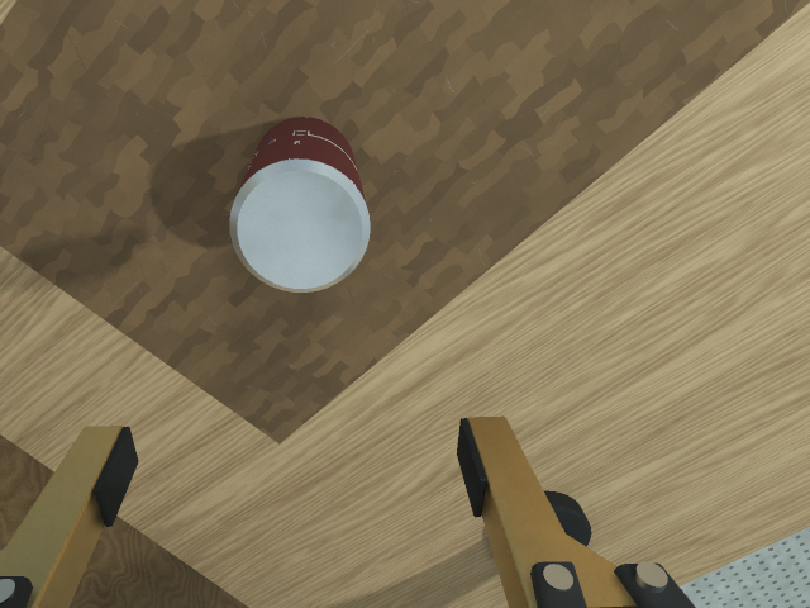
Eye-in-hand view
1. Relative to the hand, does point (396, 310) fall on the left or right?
Right
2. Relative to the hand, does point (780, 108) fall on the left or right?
Right
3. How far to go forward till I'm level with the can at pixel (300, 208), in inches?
Approximately 5.7 inches
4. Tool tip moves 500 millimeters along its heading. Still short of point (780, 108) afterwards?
No
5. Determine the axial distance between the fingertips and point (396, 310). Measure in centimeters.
Approximately 26.5 centimeters
